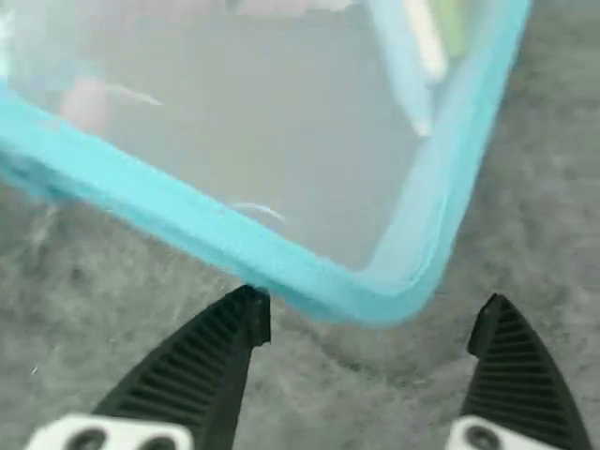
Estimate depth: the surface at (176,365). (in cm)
About 9.2 cm
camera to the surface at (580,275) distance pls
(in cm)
About 20.1 cm
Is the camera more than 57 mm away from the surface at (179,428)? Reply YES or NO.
YES
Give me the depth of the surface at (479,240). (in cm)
About 19.4 cm
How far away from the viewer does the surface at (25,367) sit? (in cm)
About 18.1 cm
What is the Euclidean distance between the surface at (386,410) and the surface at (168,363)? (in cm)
About 13.7 cm
